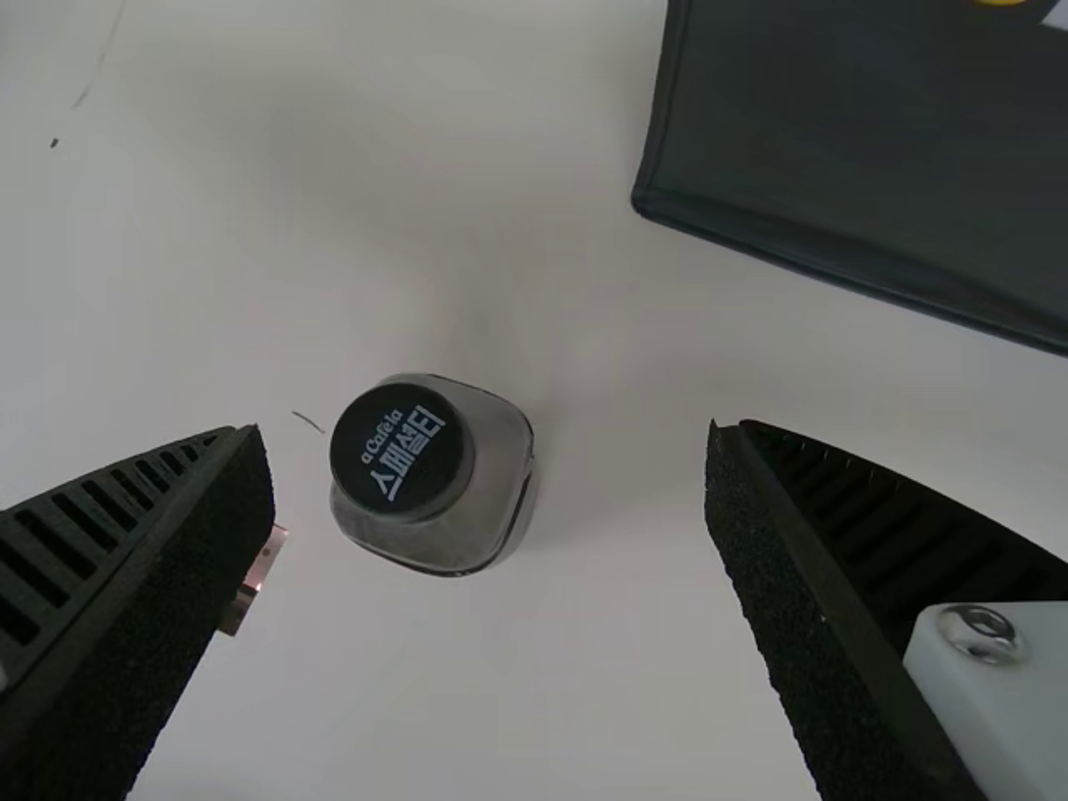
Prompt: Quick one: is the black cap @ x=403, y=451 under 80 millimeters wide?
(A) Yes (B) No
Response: (A) Yes

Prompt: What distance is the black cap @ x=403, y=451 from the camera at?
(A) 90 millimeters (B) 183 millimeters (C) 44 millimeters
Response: (B) 183 millimeters

